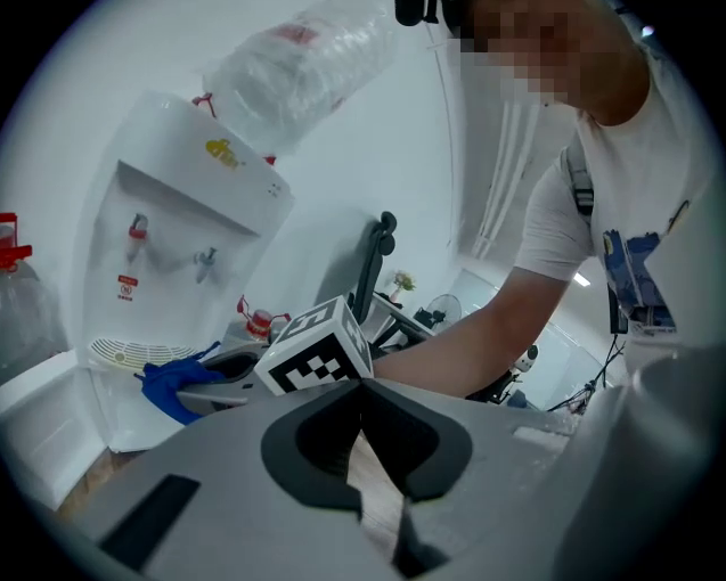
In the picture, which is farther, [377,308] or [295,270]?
[377,308]

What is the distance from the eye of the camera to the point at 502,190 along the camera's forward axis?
1.66 metres

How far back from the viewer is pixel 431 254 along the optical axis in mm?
2096

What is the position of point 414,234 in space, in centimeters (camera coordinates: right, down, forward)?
(44.9, -49.5, 143.4)

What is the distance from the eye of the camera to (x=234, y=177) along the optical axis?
0.19m

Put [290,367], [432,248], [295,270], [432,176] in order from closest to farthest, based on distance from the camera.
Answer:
[290,367] < [295,270] < [432,176] < [432,248]

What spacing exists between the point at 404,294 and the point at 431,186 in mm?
998

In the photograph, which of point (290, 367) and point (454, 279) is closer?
point (290, 367)

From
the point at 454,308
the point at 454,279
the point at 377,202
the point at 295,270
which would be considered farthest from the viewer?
the point at 454,279

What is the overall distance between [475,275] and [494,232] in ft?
3.95

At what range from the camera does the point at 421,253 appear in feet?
5.84

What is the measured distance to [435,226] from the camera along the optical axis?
1739 millimetres

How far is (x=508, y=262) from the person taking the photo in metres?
3.00

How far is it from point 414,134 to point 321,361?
1.22 m

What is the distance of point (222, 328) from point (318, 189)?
1.859 ft

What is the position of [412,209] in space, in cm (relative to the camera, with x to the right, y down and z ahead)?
(36.9, -61.5, 120.1)

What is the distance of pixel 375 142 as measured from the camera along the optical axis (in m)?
0.65

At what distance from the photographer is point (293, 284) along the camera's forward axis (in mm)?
744

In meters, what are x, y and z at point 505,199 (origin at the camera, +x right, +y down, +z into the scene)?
(1.902, -1.212, 1.755)

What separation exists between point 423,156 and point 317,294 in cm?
113.9

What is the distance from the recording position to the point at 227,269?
26.6 centimetres

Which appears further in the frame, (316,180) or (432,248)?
(432,248)

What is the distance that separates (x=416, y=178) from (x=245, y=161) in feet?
3.82
